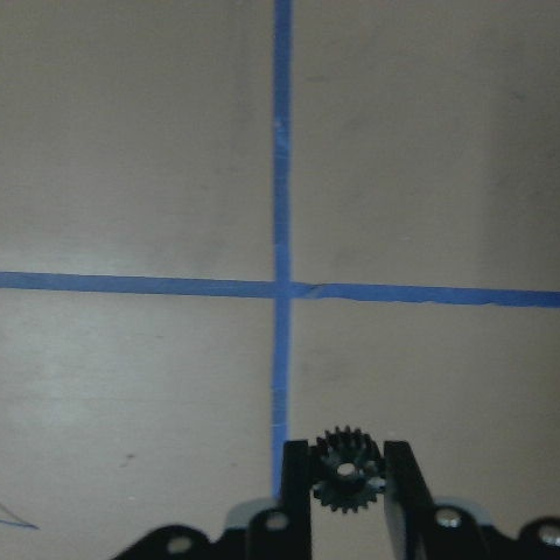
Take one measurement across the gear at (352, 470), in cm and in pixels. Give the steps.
True size ≈ 1.6 cm
Endpoints: (316, 470), (380, 470)
Apparent size = 380 - 316 = 64 px
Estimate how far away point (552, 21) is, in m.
0.281
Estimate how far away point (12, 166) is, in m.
0.299
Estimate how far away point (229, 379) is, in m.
0.319
